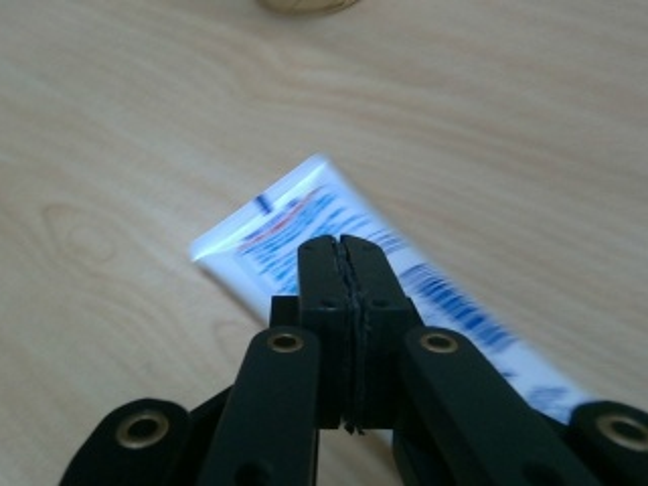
### Tell me if point (75, 152) is farther away than the tube near (276, 221).
Yes.

### Tell me how far into the scene point (327, 460) sits, measured from the camera. In m, please. Roughly is fine.
0.13 metres.

### Distance of point (288, 361) from the lens, in m? Roughly is fine.
0.06 metres.

### What's the z-distance of point (406, 209) from the camera, in m? Roughly is fine.
0.16 metres.

### How far does the camera sit from point (626, 393), in m? Roughly is fine.
0.13 metres.

### Give me the depth of point (444, 316). In m, please. Roughly is fine.
0.13 metres.

### How far is point (288, 361) from the tube near (276, 221), in m? Roughly is fine.
0.11 metres.

### Work out how far point (146, 322) is from the camera's viewpoint. In m, please. Roughly is fine.
0.15 metres.

